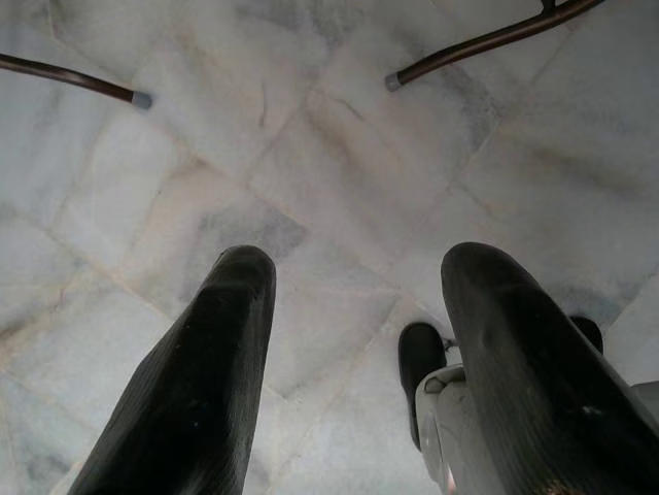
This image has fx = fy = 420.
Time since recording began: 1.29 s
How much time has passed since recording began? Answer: 1.29 seconds
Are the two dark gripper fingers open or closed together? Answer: The gripper fingers are open, with a clear gap between them.
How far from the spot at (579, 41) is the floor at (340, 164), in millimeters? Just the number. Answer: 425
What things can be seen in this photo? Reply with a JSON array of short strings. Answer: ["gripper fingers", "marble-look tiled floor", "brown metal legs with grey tips", "black shoes", "light-coloured trousers"]
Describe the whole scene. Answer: The camera looks down past two dark gripper fingers at a pale, marble-look tiled floor. Two thin brown metal legs with grey tips reach in from the top, and a person in light trousers and black shoes is partly visible at the lower right.
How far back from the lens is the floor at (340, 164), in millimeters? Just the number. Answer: 681
